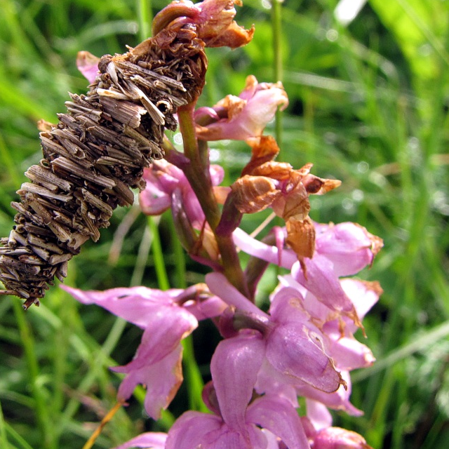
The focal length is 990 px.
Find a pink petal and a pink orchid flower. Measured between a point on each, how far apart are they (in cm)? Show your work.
Pink petal: pixel (130, 302), depth ≈ 11.5 cm
Pink orchid flower: pixel (156, 335), depth ≈ 10.9 cm
Gap in the image plane ≈ 0.4 cm
Depth gap = 11.5 - 10.9 = 0.6 cm
Distance = sqrt(gap in the image plane^2 + depth gap^2) = sqrt(0.4^2 + 0.6^2) = 0.7 cm
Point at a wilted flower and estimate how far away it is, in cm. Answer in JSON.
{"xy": [241, 112], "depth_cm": 11.1}
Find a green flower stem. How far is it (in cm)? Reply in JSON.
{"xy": [208, 196], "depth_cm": 11.3}
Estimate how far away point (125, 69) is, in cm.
10.1
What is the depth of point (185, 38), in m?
0.10
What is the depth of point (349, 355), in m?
0.12
